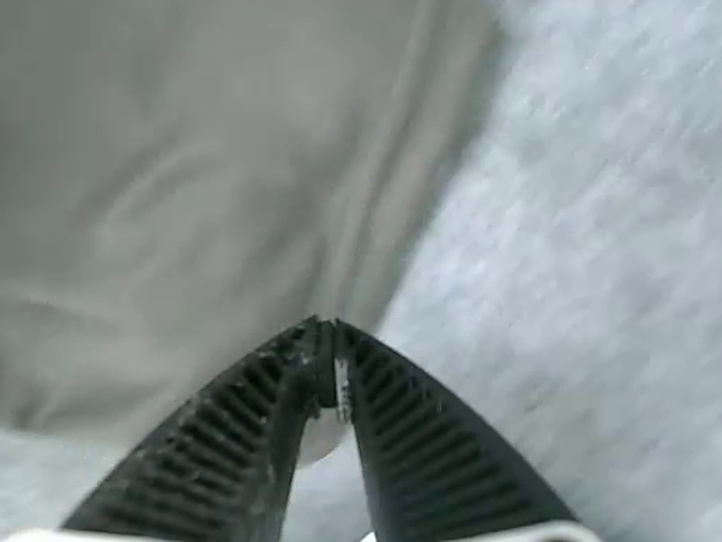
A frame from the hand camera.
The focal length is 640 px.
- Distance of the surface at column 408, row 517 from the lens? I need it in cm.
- Approx. 8.7 centimeters
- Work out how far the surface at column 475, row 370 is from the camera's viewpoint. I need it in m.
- Approx. 0.203 meters
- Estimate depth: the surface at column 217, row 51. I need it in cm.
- Approx. 16.1 centimeters
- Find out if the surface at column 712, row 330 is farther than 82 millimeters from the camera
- Yes
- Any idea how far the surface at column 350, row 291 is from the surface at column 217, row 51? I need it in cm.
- Approx. 7.6 centimeters
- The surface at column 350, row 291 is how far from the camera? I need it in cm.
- Approx. 19.2 centimeters
